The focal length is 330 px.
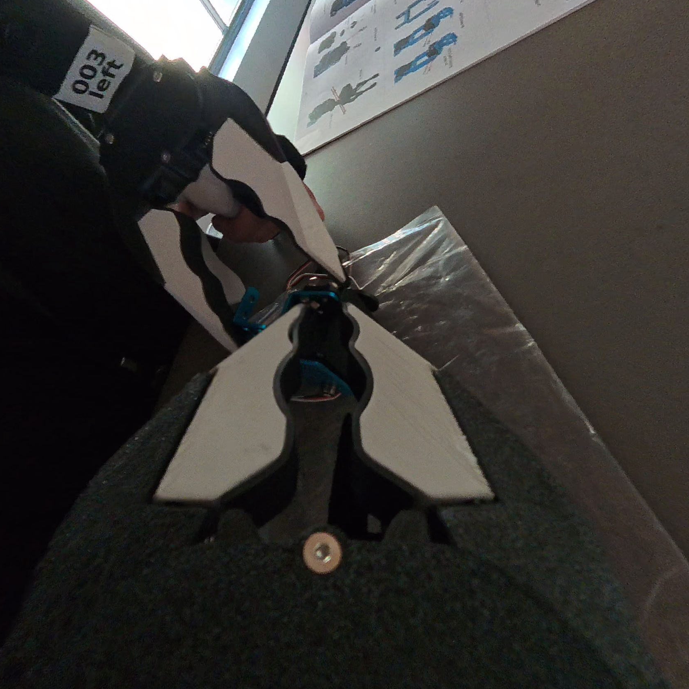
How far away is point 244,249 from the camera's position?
309 millimetres

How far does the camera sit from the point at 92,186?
232 millimetres

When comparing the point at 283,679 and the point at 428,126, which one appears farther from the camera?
the point at 428,126

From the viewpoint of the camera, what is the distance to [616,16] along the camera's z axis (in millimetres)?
203

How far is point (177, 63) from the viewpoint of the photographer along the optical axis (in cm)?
16.5

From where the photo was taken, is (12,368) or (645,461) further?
(12,368)

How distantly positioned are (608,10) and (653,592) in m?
0.301

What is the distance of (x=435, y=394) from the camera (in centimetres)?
8.8

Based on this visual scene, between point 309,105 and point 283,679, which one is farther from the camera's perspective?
point 309,105

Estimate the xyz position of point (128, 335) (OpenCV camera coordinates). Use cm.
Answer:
(-17.5, -0.7, 25.8)

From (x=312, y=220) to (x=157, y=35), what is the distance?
9.011 feet

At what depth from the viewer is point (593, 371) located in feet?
0.459

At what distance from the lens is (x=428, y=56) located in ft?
0.912

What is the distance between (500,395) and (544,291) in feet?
0.178

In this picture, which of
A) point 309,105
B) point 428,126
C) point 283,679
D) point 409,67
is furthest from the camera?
point 309,105

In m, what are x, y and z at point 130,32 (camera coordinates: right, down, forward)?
(-1.219, -1.769, 1.791)

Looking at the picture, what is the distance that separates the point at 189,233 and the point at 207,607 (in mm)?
176

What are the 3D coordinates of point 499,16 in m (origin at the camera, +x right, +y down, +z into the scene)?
(0.114, -0.245, 0.253)

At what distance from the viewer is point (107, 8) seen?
1.685 m

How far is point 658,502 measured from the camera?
11.7cm

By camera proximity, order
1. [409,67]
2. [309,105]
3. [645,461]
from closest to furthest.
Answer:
[645,461] < [409,67] < [309,105]

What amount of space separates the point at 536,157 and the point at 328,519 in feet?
0.740

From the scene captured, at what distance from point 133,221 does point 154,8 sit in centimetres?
276.5
